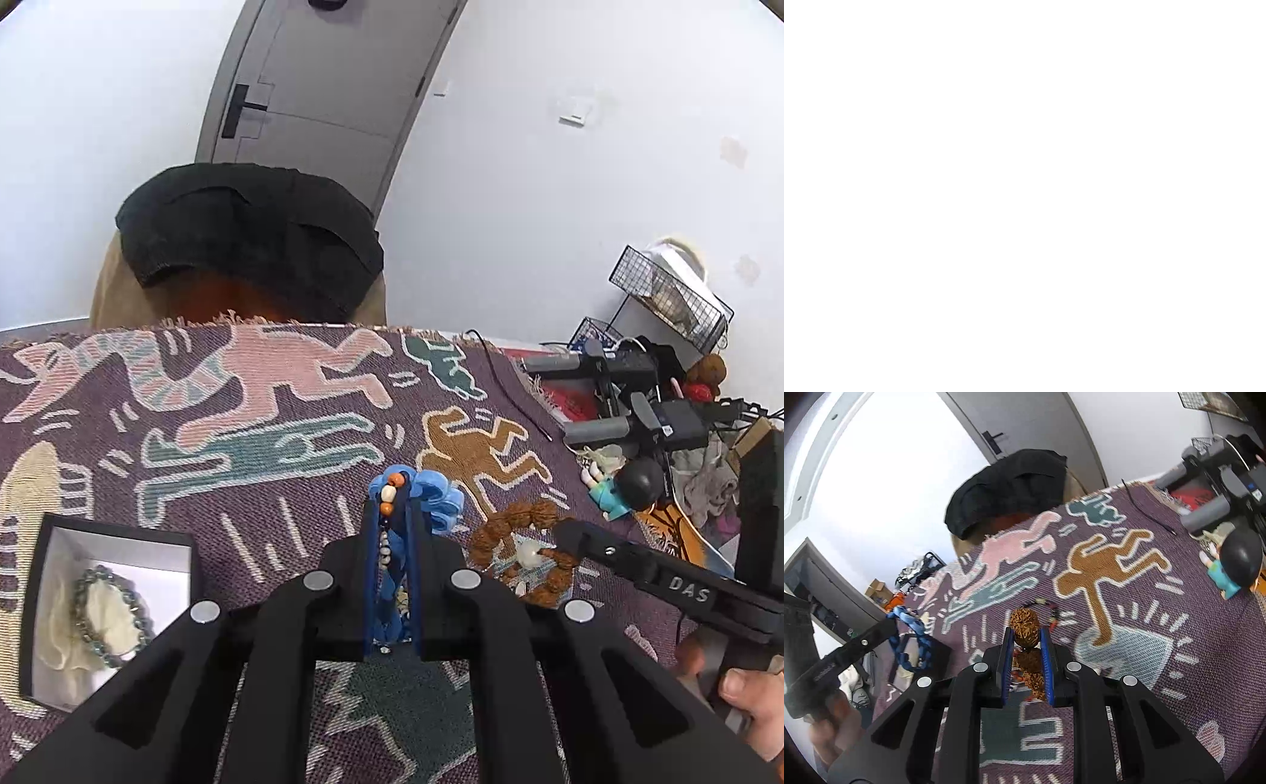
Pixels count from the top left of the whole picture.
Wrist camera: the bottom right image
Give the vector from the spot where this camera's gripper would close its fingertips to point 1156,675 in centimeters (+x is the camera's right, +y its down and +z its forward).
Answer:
(13.4, 5.7, 1.0)

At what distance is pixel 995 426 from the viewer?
1.08 meters

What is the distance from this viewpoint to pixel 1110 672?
6.68 inches

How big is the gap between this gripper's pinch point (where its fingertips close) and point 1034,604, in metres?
0.16

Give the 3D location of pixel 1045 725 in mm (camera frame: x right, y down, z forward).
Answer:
(23, 156, 163)

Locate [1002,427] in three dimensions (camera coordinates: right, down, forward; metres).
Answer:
(-0.185, -1.285, 1.097)

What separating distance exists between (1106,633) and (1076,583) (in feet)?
0.31

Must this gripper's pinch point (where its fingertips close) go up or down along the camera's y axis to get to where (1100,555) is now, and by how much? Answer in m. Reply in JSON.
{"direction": "up", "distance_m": 0.084}

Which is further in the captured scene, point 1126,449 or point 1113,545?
point 1126,449

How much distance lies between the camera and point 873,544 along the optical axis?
1.66m

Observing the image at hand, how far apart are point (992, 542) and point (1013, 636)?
370mm

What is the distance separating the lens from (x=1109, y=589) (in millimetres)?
235

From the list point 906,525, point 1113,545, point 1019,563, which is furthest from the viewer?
point 906,525

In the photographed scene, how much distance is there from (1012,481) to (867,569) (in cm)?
252.2

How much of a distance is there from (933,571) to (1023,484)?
1.62 metres

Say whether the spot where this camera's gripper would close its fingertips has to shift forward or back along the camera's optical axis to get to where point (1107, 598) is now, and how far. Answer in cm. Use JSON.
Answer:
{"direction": "forward", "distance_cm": 9.9}

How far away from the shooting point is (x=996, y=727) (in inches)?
7.19

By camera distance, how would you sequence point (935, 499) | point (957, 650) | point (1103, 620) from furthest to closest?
point (935, 499), point (957, 650), point (1103, 620)

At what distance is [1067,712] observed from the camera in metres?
0.16

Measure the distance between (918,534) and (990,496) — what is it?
1.52 metres

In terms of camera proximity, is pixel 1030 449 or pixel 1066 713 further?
pixel 1030 449

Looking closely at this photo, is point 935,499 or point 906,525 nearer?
point 935,499

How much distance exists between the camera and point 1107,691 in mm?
66

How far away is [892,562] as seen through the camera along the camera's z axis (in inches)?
73.93

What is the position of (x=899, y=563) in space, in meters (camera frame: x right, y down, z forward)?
(-1.554, -0.268, 1.902)

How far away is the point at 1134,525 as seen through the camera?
0.922 feet

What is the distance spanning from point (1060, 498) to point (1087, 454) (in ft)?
4.17
